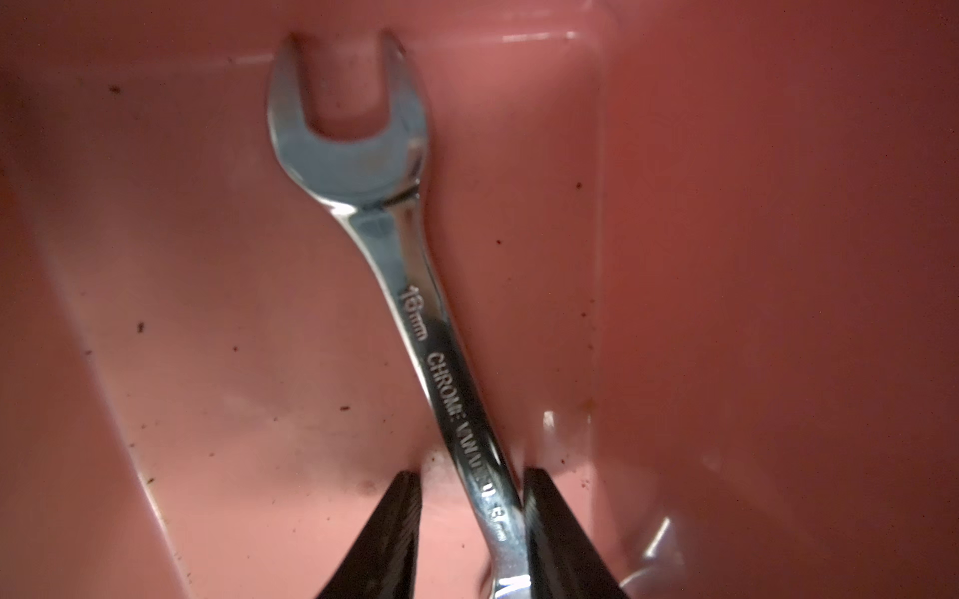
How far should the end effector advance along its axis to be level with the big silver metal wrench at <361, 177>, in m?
Approx. 0.01 meters.
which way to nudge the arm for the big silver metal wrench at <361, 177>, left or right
Left.
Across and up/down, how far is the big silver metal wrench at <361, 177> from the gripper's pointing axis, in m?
0.02 meters to the left, then 0.08 meters up.
